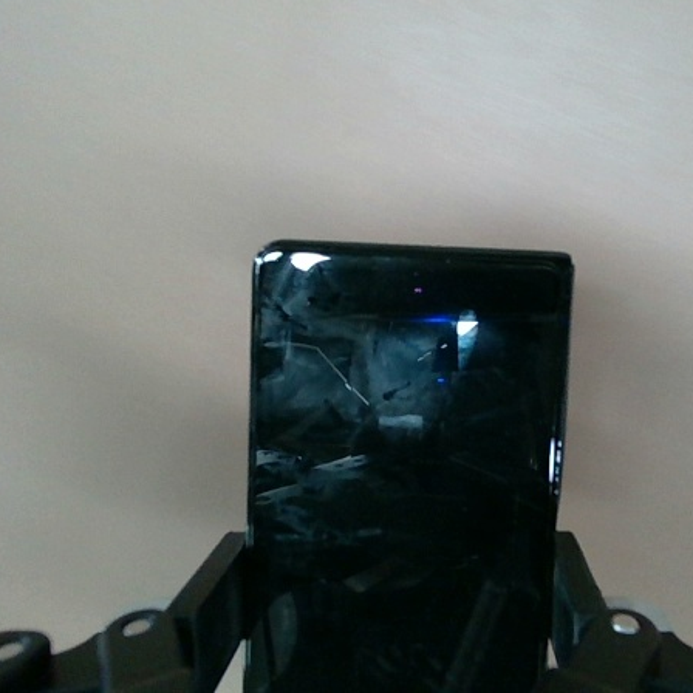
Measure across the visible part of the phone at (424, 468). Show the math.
Real size ≈ 7.1 cm
Edges: (250, 465), (561, 472)
Apparent size = √((561 − 250)² + (472 − 465)²) = 311 px
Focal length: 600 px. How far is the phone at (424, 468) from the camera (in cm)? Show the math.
Depth = focal length × real size ÷ apparent size = 600 × 7.1 ÷ 311 = 13.7 cm
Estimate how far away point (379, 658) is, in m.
0.14
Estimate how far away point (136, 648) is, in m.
0.10
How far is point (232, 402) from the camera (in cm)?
25.4
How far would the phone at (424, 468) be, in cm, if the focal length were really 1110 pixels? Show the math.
Depth = focal length × real size ÷ apparent size = 1110 × 7.1 ÷ 311 = 25.3 cm
